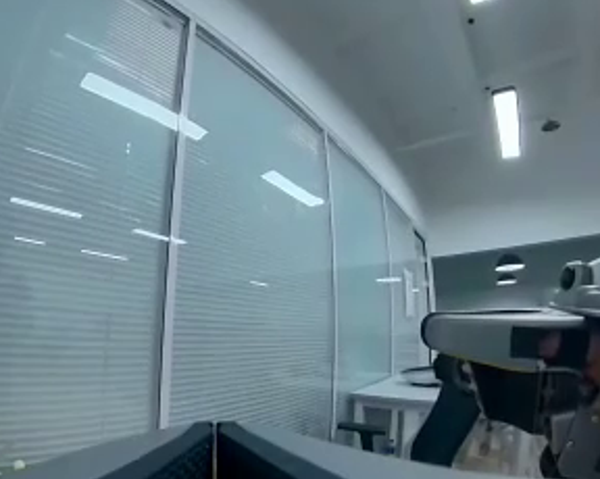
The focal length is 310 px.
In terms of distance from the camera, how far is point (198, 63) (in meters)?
1.15

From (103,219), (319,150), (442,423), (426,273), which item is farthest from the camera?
(426,273)

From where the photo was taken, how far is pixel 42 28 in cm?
61.1

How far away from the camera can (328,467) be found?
70mm

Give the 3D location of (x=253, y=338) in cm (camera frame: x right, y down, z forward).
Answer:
(-16.6, 37.0, 112.9)

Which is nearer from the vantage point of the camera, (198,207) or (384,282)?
(198,207)

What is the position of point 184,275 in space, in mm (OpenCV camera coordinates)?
(-349, 109, 906)

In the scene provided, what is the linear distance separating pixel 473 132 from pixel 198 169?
3.33 meters

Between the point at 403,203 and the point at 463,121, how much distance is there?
3.616 ft

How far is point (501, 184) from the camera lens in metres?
3.63

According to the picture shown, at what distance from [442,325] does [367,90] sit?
326.3 cm

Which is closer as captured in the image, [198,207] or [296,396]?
[198,207]

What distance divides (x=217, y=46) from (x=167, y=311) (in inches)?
45.72

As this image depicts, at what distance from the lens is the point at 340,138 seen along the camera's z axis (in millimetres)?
2195

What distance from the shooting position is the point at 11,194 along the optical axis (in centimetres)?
51.5

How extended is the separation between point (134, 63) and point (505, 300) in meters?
5.04

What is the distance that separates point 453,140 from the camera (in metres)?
3.44

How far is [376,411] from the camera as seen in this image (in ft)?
6.10

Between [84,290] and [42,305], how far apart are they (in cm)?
11.2

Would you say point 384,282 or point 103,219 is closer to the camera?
point 103,219

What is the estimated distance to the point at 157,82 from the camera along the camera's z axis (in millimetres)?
949

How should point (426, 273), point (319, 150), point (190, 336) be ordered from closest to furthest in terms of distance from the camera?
point (190, 336), point (319, 150), point (426, 273)

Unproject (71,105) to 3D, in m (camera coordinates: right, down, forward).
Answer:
(-0.588, -0.388, 0.676)
